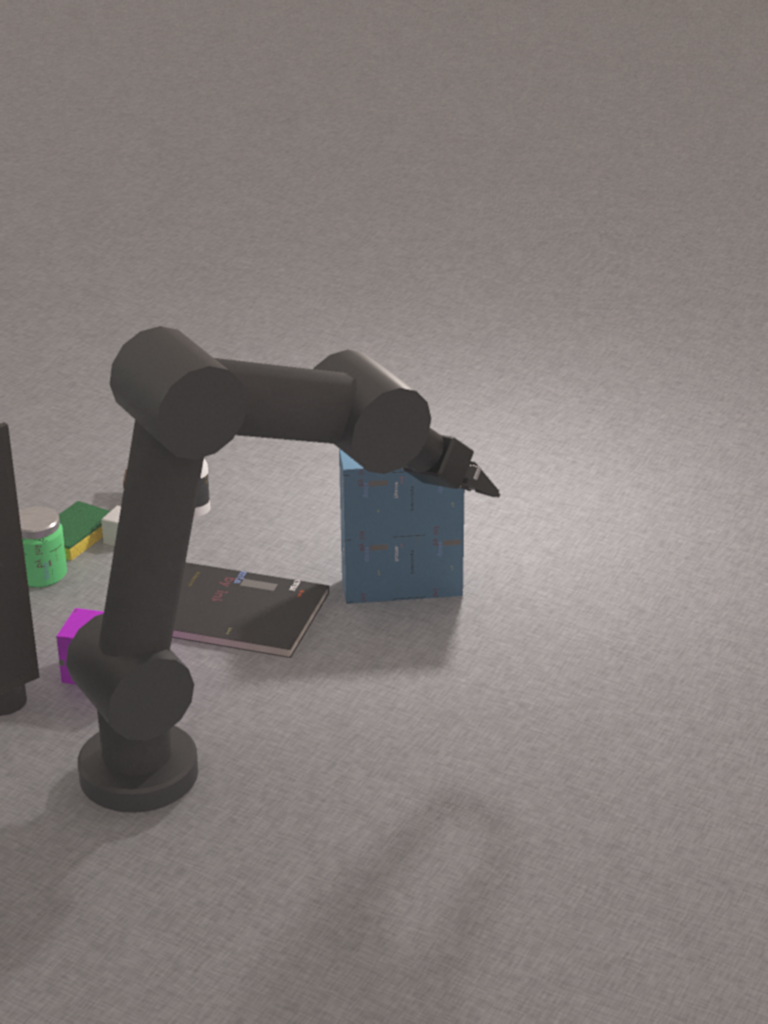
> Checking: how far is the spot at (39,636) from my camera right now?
~8 feet.
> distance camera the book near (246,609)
~8 feet.
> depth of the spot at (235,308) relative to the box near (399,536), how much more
~3 feet.
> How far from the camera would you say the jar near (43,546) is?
~9 feet.
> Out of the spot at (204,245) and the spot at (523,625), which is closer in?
The spot at (523,625).
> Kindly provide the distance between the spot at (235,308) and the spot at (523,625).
~4 feet.
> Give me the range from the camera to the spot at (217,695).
~8 feet.
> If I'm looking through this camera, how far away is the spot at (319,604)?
~9 feet.
